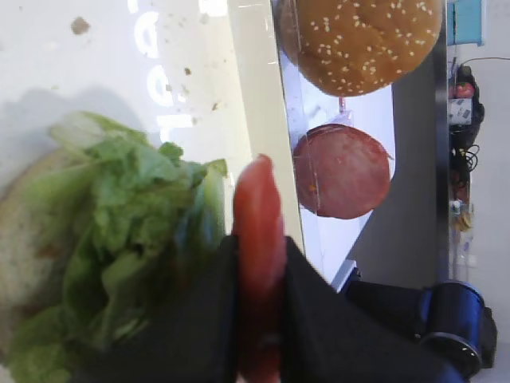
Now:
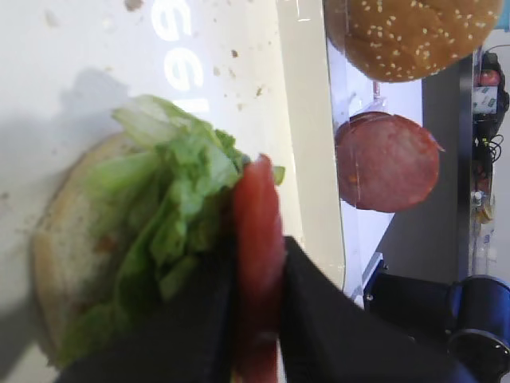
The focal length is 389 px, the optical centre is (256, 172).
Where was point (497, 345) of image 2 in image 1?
[464, 347]
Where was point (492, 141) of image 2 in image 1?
[468, 151]
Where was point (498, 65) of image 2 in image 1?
[472, 78]
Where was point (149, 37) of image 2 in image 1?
[97, 57]
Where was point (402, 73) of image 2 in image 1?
[353, 87]
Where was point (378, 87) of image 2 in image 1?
[344, 100]
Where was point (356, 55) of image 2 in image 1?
[310, 71]
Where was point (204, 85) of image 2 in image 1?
[156, 101]
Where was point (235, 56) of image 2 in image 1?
[188, 73]
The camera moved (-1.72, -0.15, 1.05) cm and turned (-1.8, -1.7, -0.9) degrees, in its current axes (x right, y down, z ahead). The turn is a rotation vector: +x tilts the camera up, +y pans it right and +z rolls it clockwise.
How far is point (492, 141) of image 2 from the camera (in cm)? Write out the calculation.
Match in image 1: (468, 151)
Lens distortion: small
Corrected for the turn = (468, 151) rotated by (1.8, 1.7, 0.9) degrees = (484, 142)
Parallax in x = 484 - 492 = -8 px, too small to triangulate
Estimated depth ≈ 133.1 cm
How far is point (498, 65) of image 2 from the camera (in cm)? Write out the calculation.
Match in image 1: (472, 78)
Lens distortion: small
Corrected for the turn = (472, 78) rotated by (1.8, 1.7, 0.9) degrees = (491, 67)
Parallax in x = 491 - 498 = -7 px, too small to triangulate
Estimated depth ≈ 134.8 cm
